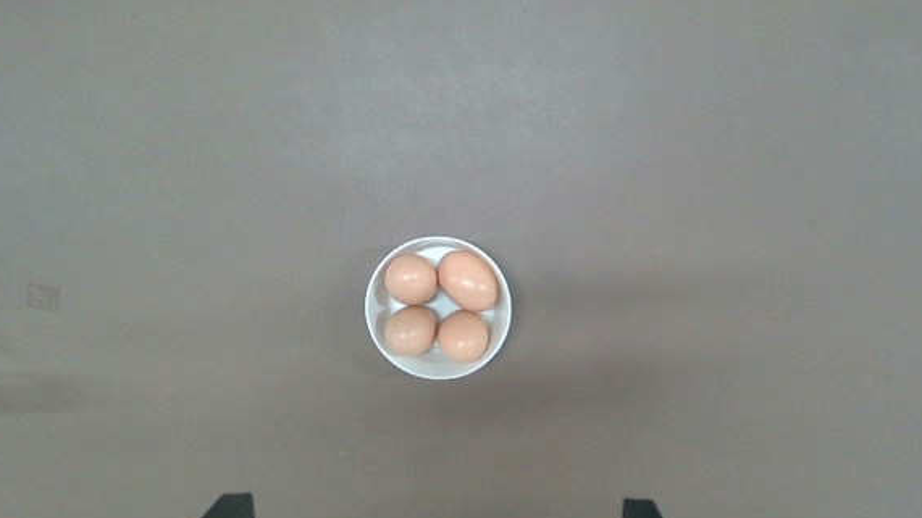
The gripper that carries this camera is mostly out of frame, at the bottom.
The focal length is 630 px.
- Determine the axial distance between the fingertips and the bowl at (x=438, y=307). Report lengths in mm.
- 381 millimeters
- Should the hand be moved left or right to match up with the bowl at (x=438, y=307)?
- left
